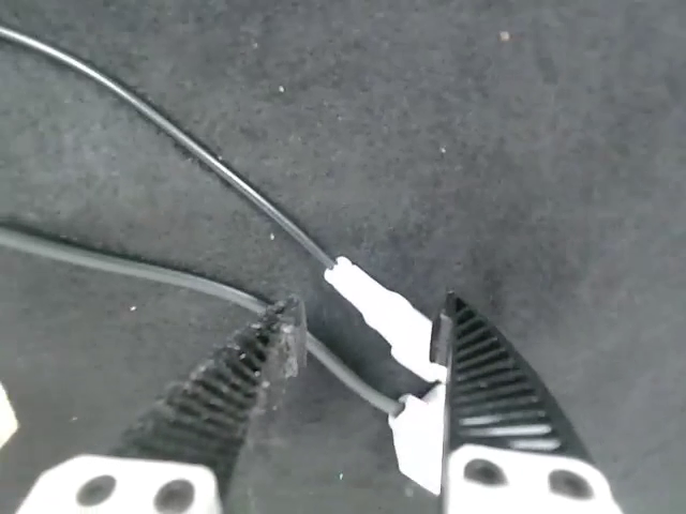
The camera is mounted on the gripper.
In this photo, of the surface at (234, 248) and the surface at (598, 328), the one closer to the camera is the surface at (234, 248).
Relative to the camera, the surface at (295, 236) sits at a depth of 13 cm.
The straight-line distance between the surface at (637, 438) and the surface at (598, 328) is 6 cm.
The surface at (652, 160) has a depth from the camera of 14 cm.
The surface at (637, 438) is more remote from the camera than the surface at (209, 94) by 7 cm.
From where the picture was taken, the surface at (59, 178) is about 12 cm away.
The estimated distance from the surface at (234, 248) to the surface at (209, 94) is 4 cm.
